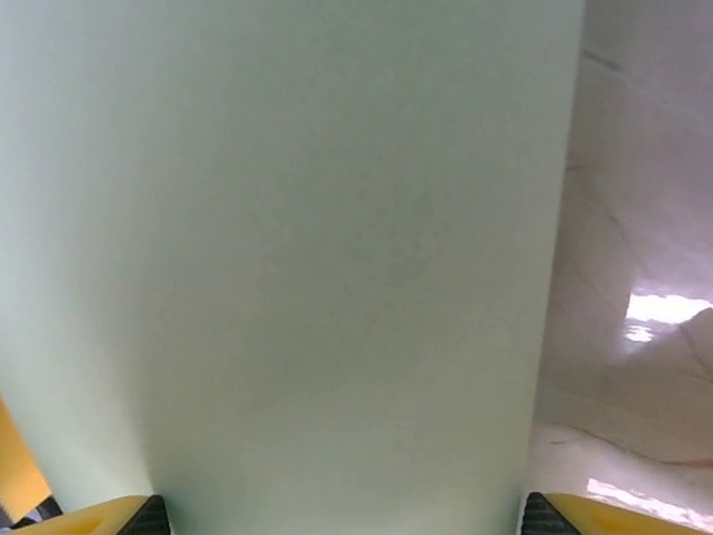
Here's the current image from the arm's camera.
estimated depth of the spot at x=227, y=338 = 8.2 centimetres.
measured depth of the spot at x=454, y=209 = 7.7 centimetres.
the spot at x=249, y=526 distance from lens = 9.6 centimetres.
depth at the spot at x=332, y=131 = 7.2 centimetres.
distance from camera to the spot at x=314, y=267 = 7.8 centimetres.
camera range to the spot at x=297, y=49 = 6.9 centimetres.
the spot at x=117, y=171 distance to camera = 7.4 centimetres.
